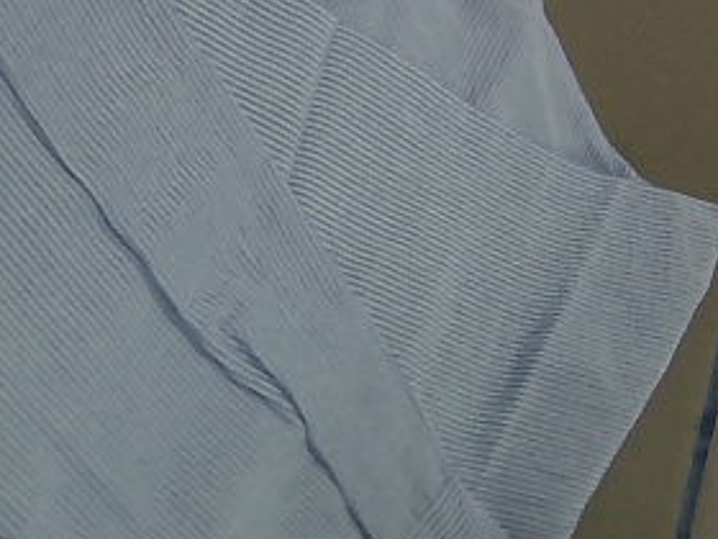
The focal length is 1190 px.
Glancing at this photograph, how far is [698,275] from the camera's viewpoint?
1.620 feet

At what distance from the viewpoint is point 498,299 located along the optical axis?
0.456 m

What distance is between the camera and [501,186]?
461mm

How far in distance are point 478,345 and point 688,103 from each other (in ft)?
0.643

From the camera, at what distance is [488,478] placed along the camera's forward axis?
0.441 meters

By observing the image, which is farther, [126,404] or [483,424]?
[483,424]

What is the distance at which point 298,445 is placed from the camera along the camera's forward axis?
0.381m

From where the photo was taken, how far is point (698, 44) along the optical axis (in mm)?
584

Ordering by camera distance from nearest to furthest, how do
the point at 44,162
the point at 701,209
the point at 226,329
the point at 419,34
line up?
1. the point at 44,162
2. the point at 226,329
3. the point at 419,34
4. the point at 701,209

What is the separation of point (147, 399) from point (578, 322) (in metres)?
0.192

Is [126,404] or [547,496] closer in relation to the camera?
[126,404]

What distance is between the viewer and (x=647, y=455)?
0.533m

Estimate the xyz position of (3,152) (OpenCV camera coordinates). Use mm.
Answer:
(-96, -32, 315)

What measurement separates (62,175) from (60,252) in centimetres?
2.2

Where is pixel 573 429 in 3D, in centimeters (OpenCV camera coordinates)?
(7.9, 6.0, 46.1)

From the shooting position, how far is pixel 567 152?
50.1 centimetres

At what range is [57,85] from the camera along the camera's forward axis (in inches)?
12.94

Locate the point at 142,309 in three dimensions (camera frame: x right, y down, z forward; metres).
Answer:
(-0.063, 0.011, 0.343)

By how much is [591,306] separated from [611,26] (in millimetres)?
134

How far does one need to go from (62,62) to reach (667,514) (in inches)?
13.54

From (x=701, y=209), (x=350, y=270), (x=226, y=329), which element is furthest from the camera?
(x=701, y=209)

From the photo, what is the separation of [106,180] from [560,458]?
212 mm
